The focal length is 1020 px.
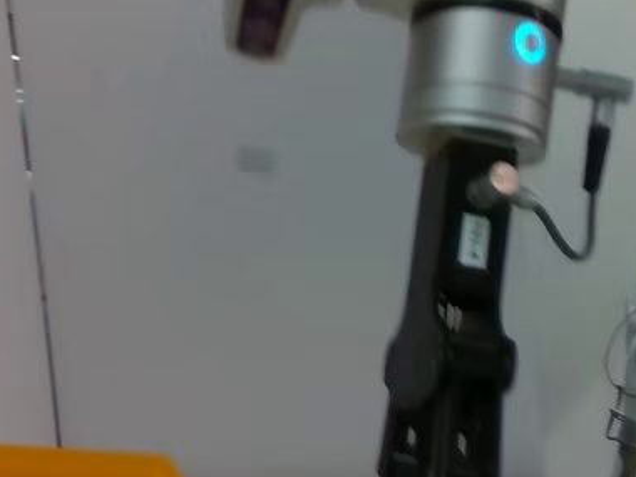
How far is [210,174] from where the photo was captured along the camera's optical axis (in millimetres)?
808

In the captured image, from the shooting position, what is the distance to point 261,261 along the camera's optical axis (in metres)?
0.800

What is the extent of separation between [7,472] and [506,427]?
0.390 metres

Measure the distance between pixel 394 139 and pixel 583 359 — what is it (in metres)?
1.666

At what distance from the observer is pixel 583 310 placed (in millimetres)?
2293

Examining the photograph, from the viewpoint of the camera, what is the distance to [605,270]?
2269 millimetres

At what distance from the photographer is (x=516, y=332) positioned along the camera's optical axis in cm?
75.8

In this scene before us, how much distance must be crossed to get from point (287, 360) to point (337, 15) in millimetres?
269

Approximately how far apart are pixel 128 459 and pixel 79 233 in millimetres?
402

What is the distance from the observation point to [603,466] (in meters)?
2.333

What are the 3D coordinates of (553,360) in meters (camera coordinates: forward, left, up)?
(2.324, -0.532, -0.277)

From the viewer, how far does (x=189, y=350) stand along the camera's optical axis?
0.819 meters

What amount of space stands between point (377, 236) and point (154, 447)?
0.254 meters

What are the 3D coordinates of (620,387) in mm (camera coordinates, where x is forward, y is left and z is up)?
(1937, -567, -281)

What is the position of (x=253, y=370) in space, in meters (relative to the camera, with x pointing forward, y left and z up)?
(0.806, 0.051, -0.105)

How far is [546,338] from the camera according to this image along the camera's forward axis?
231.8cm

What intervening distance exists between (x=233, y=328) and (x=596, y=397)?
1687 mm

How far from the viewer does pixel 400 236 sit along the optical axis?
773 mm
